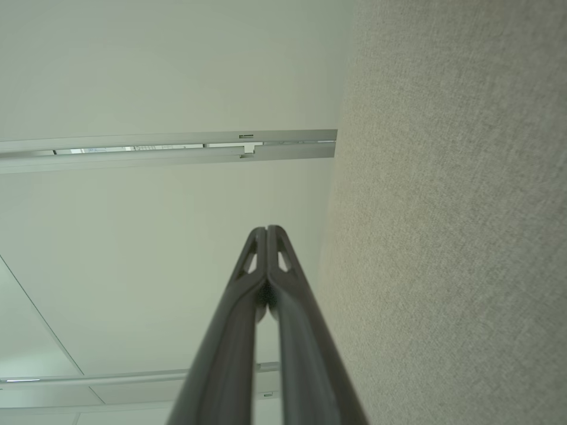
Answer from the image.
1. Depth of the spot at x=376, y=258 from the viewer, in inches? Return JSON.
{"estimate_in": 10.8}
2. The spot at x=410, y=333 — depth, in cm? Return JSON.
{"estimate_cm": 22.7}
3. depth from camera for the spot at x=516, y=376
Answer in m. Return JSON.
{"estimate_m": 0.145}
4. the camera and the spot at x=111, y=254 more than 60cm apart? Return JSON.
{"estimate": true}
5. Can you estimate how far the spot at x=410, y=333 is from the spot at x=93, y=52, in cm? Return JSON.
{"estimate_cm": 74.3}
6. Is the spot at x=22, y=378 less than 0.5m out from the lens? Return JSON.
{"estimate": false}
